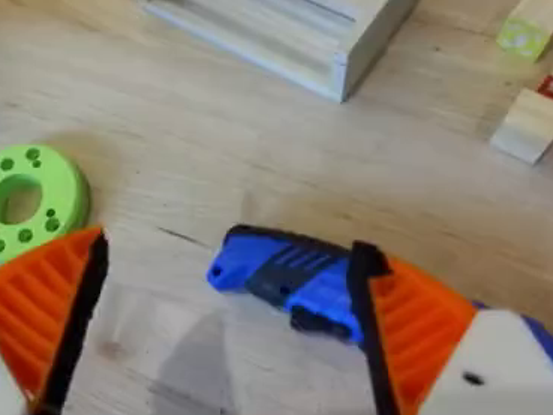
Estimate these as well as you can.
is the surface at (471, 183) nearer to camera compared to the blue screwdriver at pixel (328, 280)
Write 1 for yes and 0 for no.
0
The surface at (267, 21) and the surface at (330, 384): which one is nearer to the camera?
That's the surface at (330, 384).
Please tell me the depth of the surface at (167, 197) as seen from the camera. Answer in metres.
That's 0.371 m.
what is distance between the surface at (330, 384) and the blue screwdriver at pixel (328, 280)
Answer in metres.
0.064 m or so.
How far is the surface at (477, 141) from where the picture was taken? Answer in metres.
The surface at (477, 141) sits about 0.382 m away.
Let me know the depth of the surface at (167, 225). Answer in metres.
I'd estimate 0.363 m.
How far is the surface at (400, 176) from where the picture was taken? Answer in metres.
Depth: 0.374 m.
